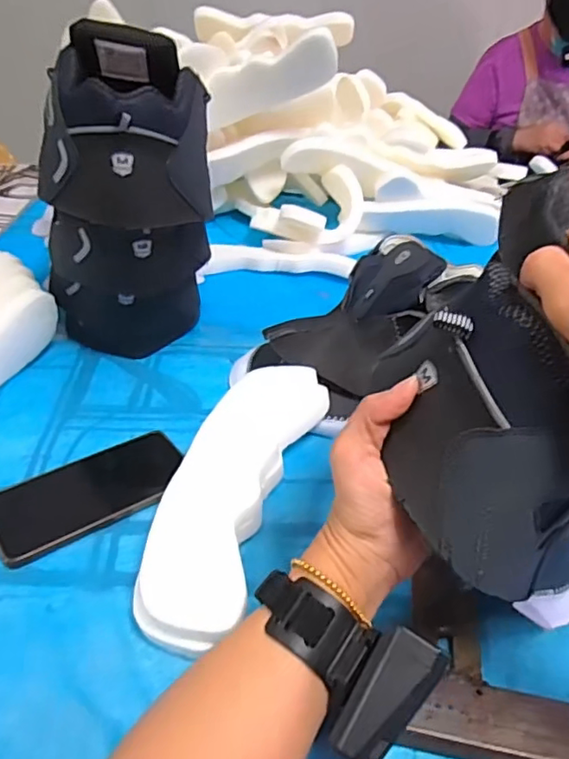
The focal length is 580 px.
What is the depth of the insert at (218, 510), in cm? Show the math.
Edges: (282, 367), (165, 647)
True size ~ 24.4 cm
Size in the image = sqrt((282 - 165)**2 + (647 - 367)**2) = 303 px
Distance = focal length * true size / size in the image = 580 * 24.4 / 303 = 46.7 cm
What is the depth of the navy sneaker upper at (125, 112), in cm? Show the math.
Edges: (125, 24), (125, 229)
True size ~ 18.4 cm
Size in the image = 229 - 24 = 205 px
Distance = focal length * true size / size in the image = 580 * 18.4 / 205 = 52.1 cm
